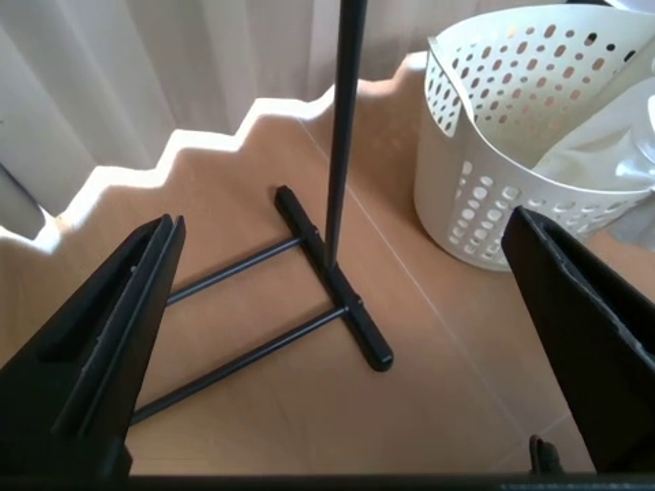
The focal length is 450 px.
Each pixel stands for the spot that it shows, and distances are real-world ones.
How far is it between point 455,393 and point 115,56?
31.14 inches

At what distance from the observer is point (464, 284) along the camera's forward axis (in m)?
0.864

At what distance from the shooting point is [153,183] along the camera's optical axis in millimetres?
943

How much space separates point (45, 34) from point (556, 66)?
0.853 m

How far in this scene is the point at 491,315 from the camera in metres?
0.835

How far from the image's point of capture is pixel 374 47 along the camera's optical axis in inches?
39.01

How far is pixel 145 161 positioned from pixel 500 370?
0.776 metres

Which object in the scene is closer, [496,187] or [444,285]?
[496,187]

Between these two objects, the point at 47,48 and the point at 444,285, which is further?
the point at 444,285

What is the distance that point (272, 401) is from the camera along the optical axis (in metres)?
0.745

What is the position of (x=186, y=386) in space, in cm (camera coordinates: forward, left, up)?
(74.0, 23.7, -23.6)

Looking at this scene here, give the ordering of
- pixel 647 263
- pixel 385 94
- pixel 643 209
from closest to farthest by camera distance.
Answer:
pixel 643 209 → pixel 647 263 → pixel 385 94

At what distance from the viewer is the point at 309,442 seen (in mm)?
717

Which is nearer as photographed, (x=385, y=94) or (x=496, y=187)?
(x=496, y=187)

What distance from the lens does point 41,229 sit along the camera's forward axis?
86.6cm

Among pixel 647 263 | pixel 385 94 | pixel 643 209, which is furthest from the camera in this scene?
pixel 385 94

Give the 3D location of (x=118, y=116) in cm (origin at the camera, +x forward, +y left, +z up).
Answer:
(76.7, 36.7, 22.7)

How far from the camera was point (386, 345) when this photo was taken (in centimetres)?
77.3

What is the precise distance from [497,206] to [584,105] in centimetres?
36.6

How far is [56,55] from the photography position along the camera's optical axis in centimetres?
64.7

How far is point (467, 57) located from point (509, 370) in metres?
0.551

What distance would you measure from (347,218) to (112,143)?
1.562ft

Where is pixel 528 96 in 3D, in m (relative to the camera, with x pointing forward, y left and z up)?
(0.899, -0.397, 0.297)
